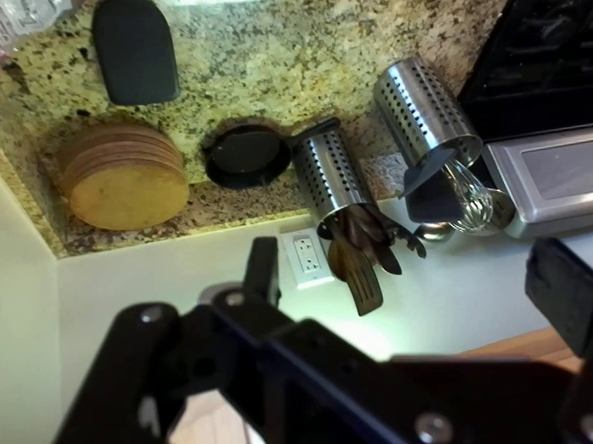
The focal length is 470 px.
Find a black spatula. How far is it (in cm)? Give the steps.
Location: (129, 27)
Opposite edges: (96, 51), (171, 38)
Size in the image = sqrt((171 - 96)^2 + (51 - 38)^2) = 76 px
Actual size ≈ 9.4 cm
Depth = focal length * actual size / size in the image = 470 * 9.4 / 76 = 58.1 cm
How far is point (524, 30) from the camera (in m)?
0.803
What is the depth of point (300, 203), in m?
0.911
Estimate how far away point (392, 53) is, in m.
0.763
